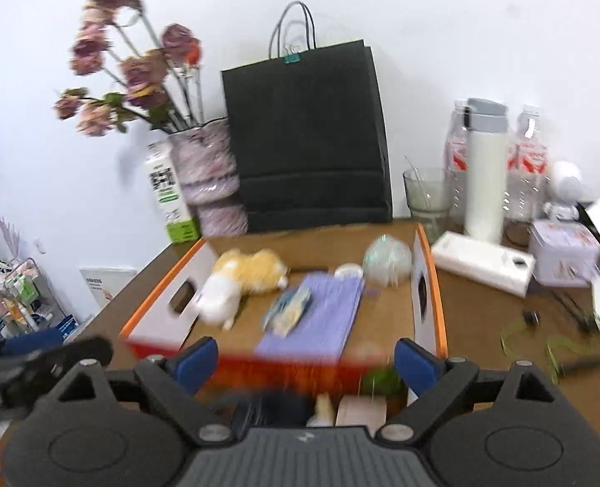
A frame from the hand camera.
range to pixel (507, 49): 37 cm.
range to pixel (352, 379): 23 cm.
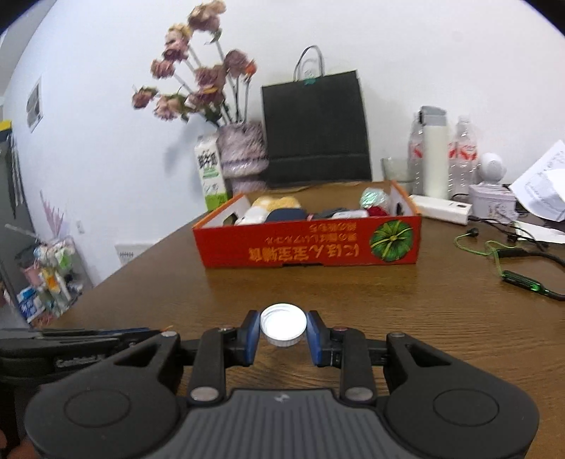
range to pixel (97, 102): 84 cm.
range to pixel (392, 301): 27 cm.
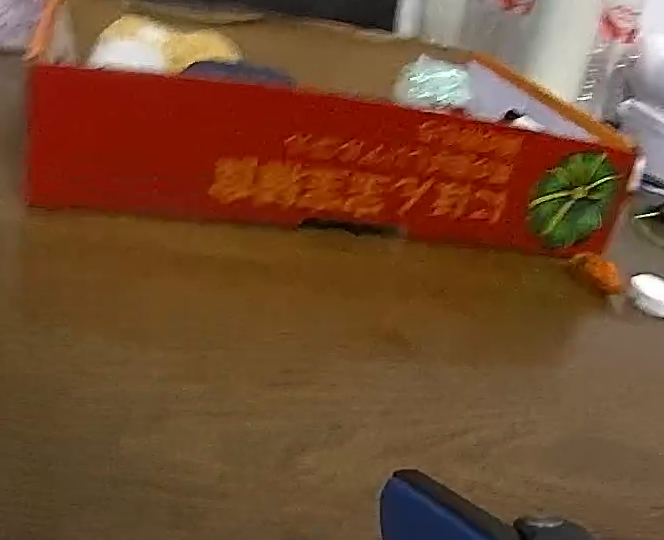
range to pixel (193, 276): 31 cm.
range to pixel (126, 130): 32 cm.
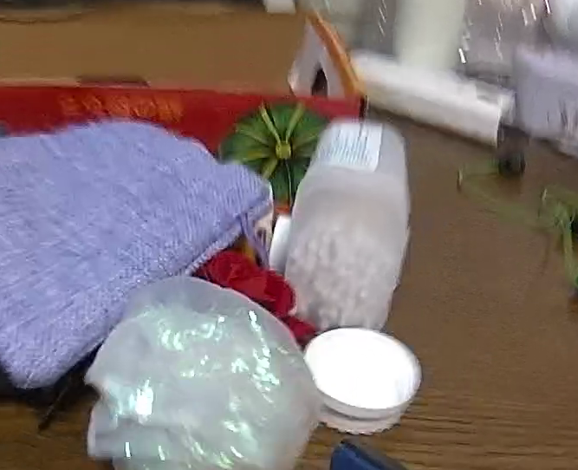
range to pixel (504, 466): 21 cm.
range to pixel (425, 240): 34 cm.
